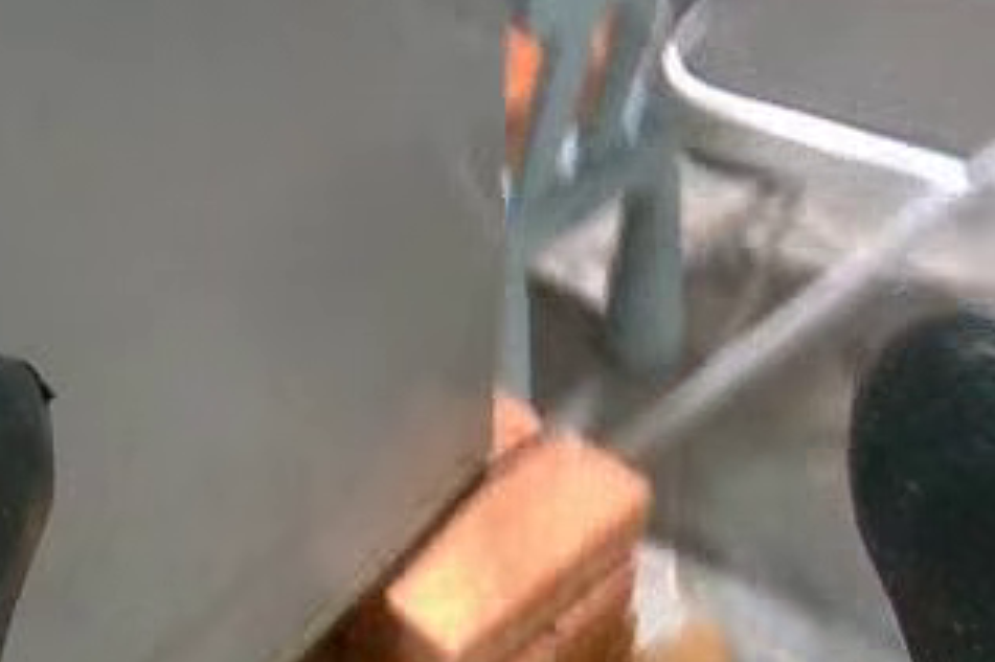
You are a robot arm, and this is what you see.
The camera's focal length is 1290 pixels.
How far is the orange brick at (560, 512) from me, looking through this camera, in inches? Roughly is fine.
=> ~35 inches.
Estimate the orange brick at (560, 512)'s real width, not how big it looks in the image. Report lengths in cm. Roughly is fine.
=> ~9 centimetres.
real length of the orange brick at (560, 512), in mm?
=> ~216 millimetres.
